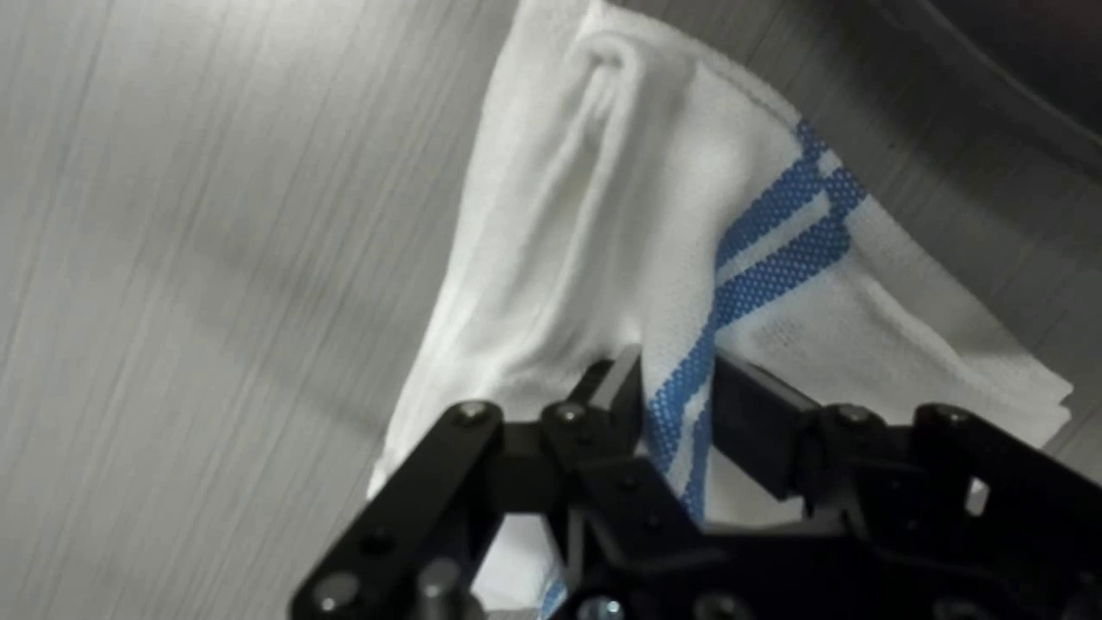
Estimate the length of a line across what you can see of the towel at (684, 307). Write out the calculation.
Actual size ≈ 16.2 cm
Endpoints: (455, 239), (1064, 420)
Size in pixels = √((1064 − 455)² + (420 − 239)²) = 635 px
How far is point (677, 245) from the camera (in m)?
0.144
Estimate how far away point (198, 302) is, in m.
0.163
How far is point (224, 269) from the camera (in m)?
0.160
